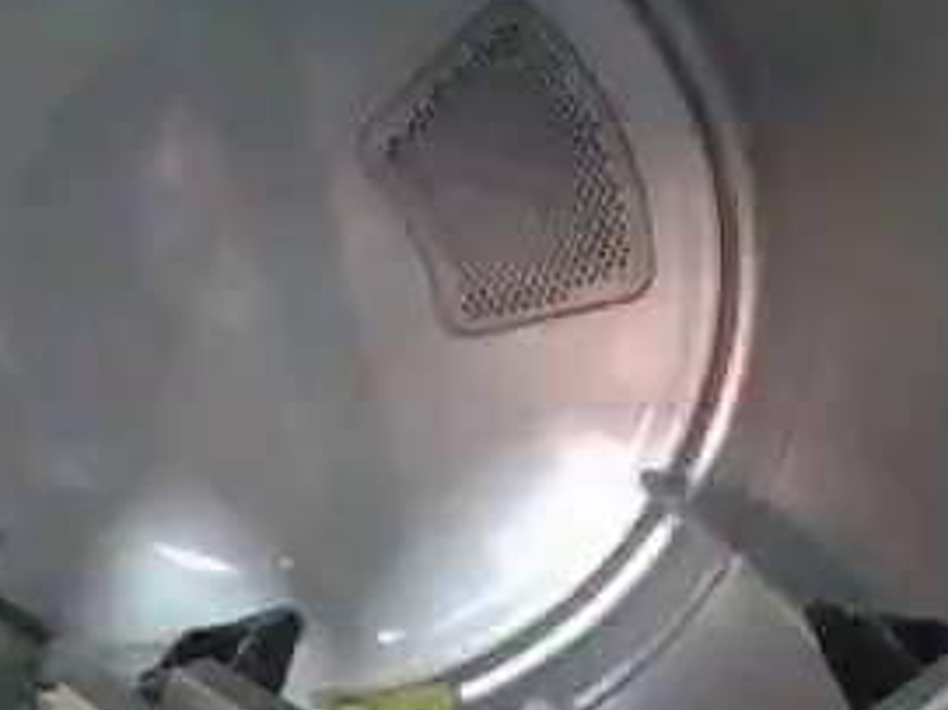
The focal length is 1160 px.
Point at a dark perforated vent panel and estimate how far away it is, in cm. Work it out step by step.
Position in the image: (515, 169)
Endpoints: (445, 47), (579, 308)
Apparent size = √((579 − 445)² + (308 − 47)²) = 293 px
Real size ≈ 19.0 cm
Depth = focal length × real size / apparent size = 1160 × 19.0 / 293 = 75.2 cm
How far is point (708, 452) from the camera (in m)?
0.756
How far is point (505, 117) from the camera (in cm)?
73.5
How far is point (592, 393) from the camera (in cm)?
77.6
